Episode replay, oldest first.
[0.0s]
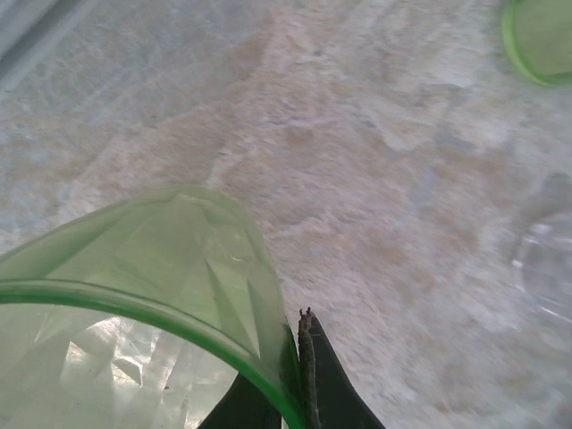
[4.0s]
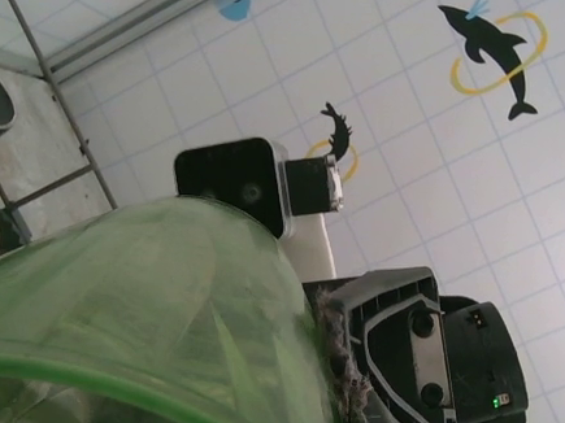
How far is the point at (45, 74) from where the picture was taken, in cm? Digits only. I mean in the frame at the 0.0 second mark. 16
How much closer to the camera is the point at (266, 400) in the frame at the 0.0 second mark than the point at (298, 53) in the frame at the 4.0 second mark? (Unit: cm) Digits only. 66
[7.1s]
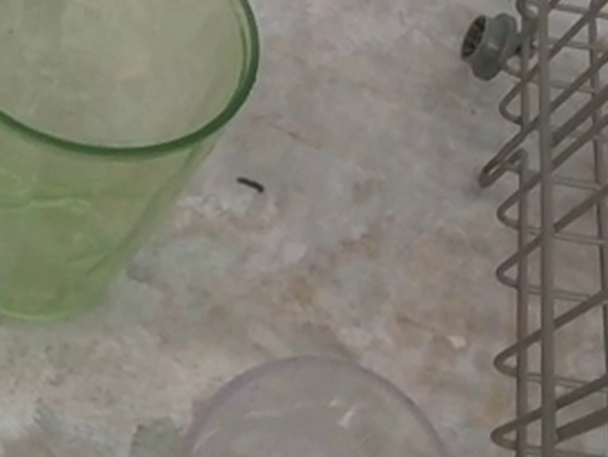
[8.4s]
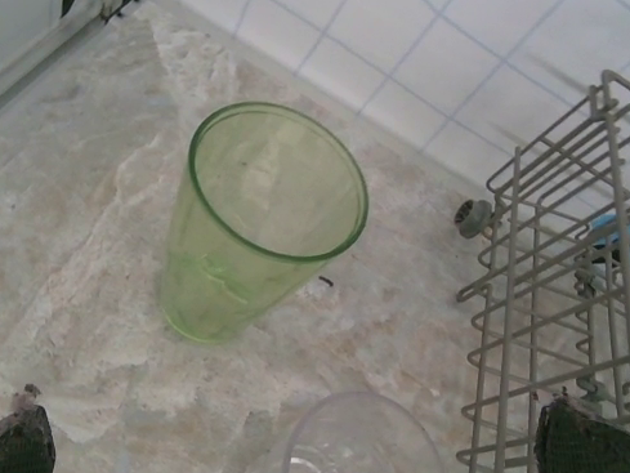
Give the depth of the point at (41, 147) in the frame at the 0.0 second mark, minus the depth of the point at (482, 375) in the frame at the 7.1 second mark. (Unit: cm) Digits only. -22
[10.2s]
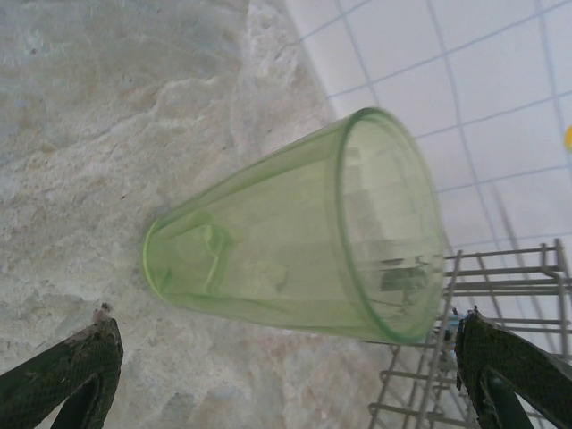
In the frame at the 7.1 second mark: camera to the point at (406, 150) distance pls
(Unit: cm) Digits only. 42
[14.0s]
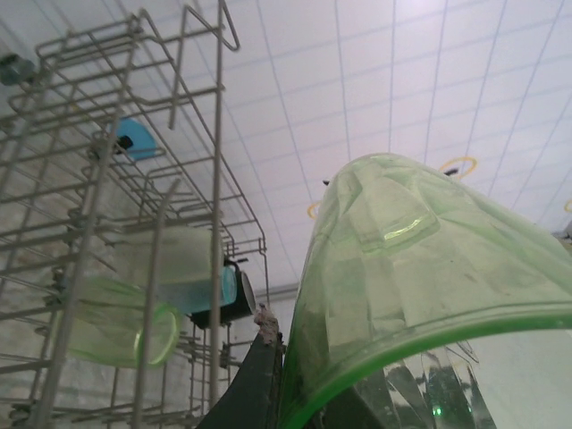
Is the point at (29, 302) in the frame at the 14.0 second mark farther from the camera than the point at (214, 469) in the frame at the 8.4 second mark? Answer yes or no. yes
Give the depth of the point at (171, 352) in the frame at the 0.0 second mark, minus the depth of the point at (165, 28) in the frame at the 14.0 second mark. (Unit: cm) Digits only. -28
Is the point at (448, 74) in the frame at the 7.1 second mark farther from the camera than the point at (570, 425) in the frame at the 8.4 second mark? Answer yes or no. yes
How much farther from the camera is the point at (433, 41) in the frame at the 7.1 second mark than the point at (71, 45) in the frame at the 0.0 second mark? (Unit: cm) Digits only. 31
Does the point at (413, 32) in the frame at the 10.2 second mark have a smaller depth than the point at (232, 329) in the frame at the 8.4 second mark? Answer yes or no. no
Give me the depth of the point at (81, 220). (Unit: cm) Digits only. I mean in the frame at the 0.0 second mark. 16
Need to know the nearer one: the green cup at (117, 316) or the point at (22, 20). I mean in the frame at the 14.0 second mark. green cup at (117, 316)
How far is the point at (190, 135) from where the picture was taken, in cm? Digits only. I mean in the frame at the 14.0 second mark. 57
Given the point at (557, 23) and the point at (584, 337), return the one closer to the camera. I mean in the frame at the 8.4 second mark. point at (557, 23)
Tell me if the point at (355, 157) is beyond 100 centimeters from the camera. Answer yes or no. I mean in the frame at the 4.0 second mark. no
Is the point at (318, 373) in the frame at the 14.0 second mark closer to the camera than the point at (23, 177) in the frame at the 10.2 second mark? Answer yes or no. yes
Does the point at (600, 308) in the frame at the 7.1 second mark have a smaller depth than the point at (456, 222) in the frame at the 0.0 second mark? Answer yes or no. no
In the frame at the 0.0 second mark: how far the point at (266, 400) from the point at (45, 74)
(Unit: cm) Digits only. 17
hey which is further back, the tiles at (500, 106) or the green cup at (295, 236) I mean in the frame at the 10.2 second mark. tiles
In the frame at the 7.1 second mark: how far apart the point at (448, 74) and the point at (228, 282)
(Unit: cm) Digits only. 18
